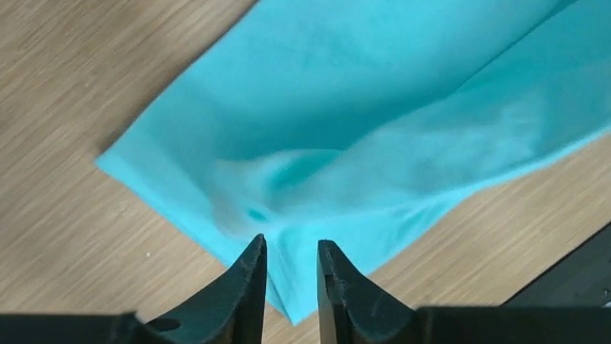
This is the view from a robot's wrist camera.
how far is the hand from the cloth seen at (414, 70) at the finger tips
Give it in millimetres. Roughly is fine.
203 mm
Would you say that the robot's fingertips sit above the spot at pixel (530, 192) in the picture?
no
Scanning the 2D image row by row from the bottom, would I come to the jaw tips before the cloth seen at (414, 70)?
yes
